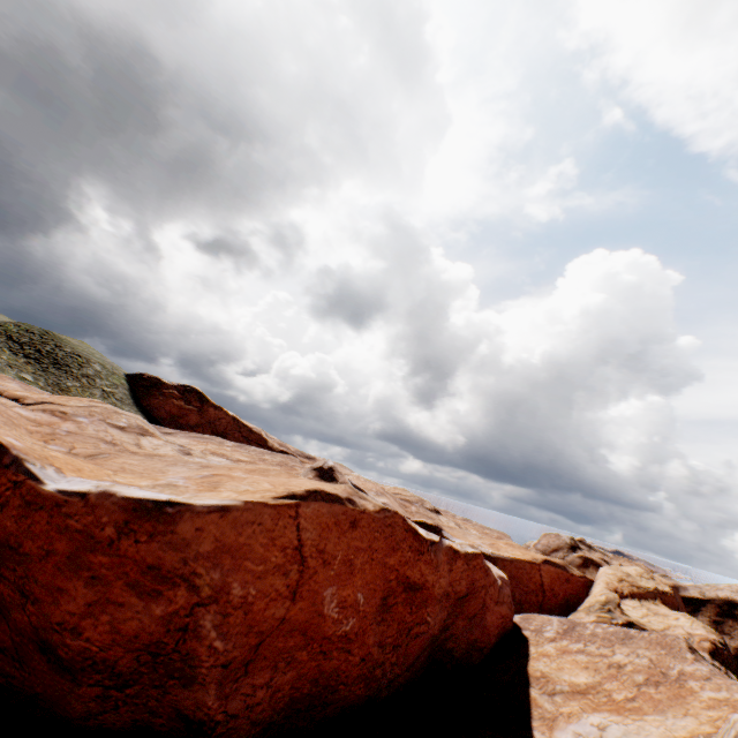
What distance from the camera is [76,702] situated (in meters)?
10.4

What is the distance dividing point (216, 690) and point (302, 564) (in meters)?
4.01

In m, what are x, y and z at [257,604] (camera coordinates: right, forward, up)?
(-3.41, 11.30, -7.22)

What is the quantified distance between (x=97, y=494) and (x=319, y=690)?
1080cm

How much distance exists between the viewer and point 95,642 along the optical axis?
9773 mm

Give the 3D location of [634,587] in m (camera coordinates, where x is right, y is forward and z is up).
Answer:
(24.65, 34.22, -20.26)

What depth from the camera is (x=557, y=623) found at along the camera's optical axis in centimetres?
2342

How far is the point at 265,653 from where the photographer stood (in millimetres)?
11836

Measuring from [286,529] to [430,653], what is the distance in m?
13.4

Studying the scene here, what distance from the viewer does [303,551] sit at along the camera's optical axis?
1213 cm

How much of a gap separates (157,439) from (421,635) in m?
17.4

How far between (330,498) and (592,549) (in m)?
58.2

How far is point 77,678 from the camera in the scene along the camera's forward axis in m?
10.2

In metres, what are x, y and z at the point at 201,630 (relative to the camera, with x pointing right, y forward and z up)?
(-4.73, 10.40, -7.36)

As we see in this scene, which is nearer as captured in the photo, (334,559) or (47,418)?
(334,559)

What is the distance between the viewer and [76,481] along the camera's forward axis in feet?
32.7

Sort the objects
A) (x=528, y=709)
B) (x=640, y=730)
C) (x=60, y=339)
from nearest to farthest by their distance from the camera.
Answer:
(x=640, y=730)
(x=528, y=709)
(x=60, y=339)

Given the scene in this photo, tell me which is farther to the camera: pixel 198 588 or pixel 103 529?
pixel 198 588

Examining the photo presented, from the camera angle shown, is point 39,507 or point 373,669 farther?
point 373,669

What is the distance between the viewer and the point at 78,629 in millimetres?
9664

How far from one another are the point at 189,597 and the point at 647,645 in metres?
23.5

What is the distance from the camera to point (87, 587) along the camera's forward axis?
376 inches

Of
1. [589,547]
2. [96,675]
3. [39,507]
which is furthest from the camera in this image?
[589,547]
